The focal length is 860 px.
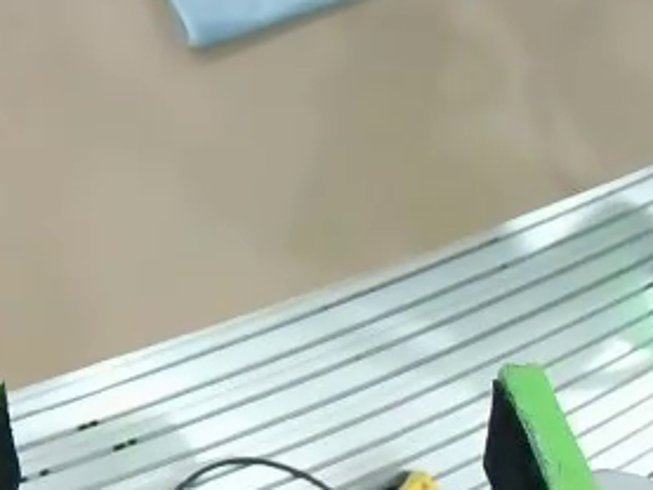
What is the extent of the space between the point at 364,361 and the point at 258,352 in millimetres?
111

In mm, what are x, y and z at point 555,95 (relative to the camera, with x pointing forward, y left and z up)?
(817, -228, 144)

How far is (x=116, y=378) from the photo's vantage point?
0.809 meters

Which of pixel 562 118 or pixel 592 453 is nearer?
pixel 562 118

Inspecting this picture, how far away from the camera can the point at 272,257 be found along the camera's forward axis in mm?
724

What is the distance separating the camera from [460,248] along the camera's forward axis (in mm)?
915

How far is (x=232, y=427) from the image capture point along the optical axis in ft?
2.734

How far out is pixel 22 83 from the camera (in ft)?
2.257

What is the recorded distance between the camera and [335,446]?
2.816 feet

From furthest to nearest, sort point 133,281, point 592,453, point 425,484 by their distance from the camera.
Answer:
point 592,453
point 425,484
point 133,281

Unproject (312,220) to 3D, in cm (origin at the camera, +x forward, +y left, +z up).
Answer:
(73.7, 1.2, 2.1)

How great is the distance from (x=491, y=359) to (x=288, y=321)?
0.228 m

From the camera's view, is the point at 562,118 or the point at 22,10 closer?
the point at 22,10

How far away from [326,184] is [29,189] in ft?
0.837

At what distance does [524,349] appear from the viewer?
0.922 m

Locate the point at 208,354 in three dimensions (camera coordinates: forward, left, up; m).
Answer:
(0.834, 0.115, -0.109)

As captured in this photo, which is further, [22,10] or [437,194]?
[437,194]

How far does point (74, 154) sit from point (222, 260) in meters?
0.154

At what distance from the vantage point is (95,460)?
2.611 ft

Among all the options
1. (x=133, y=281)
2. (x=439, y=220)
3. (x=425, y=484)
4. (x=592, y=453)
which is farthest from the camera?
(x=592, y=453)

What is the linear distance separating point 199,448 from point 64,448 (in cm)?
13.1

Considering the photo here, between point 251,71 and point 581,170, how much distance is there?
33.5 cm

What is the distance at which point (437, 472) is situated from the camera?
883 millimetres
